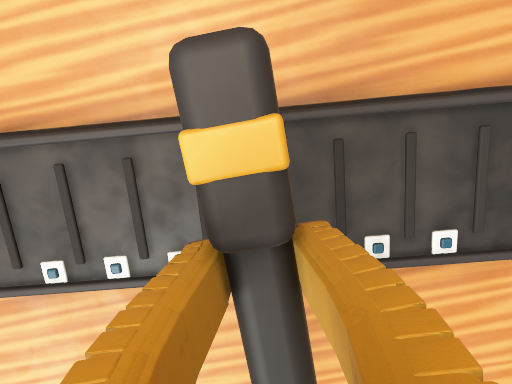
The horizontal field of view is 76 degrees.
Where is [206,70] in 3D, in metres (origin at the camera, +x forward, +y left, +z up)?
(0.119, 0.018, 0.044)

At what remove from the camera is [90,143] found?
253 millimetres

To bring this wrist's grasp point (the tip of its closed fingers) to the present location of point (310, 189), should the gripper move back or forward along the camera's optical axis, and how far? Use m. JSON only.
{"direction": "forward", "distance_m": 0.094}

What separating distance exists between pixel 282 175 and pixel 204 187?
0.103 ft

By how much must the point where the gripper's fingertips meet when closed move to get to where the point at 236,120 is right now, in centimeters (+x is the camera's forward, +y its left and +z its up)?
(-4.2, 1.0, 6.1)

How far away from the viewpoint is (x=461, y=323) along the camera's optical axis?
0.996 ft

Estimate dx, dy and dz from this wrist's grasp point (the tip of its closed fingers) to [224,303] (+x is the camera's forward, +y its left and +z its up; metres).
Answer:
(-0.017, 0.017, -0.016)

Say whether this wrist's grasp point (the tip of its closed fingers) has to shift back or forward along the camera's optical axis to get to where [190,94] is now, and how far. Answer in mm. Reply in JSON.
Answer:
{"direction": "back", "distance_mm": 43}

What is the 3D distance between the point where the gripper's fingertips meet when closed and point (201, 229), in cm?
11.0

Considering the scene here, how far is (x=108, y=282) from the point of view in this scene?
10.72 inches

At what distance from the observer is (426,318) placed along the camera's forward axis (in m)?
0.079

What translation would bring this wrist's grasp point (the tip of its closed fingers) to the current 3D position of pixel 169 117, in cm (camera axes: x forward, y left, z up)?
(8.9, 7.0, 9.2)

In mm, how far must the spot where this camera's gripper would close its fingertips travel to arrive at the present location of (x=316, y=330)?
181

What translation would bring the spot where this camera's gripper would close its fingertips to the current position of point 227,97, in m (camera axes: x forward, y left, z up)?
(-0.044, 0.013, 0.069)

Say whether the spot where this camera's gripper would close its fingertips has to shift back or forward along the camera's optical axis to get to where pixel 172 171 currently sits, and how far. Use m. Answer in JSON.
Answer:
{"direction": "forward", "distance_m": 0.092}

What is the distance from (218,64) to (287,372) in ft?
0.474

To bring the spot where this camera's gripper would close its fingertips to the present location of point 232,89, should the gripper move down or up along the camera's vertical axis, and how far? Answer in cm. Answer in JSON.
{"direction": "up", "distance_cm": 7.2}

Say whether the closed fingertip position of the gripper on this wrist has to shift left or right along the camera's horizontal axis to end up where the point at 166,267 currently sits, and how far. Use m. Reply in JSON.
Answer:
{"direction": "left", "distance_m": 0.040}

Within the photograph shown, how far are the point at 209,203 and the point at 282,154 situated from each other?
1.39 inches

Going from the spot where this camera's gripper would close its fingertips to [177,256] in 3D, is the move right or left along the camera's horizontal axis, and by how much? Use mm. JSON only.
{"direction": "left", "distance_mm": 38}
